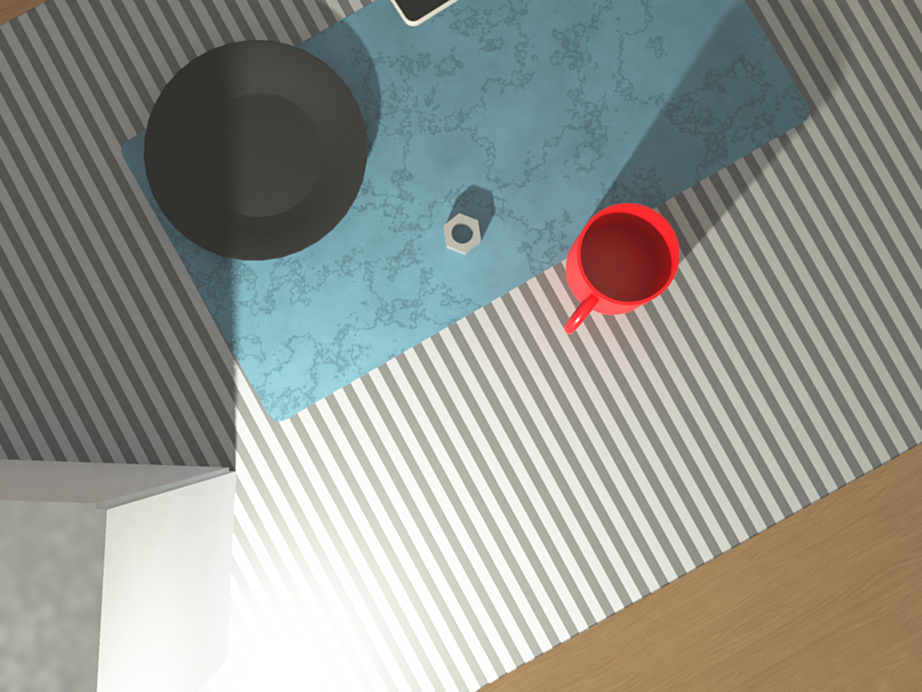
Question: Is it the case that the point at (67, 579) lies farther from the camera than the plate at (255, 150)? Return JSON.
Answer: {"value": false}

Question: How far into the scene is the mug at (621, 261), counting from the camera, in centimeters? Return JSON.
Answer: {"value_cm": 96.7}

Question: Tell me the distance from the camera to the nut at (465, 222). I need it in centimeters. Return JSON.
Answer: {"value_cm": 95.6}

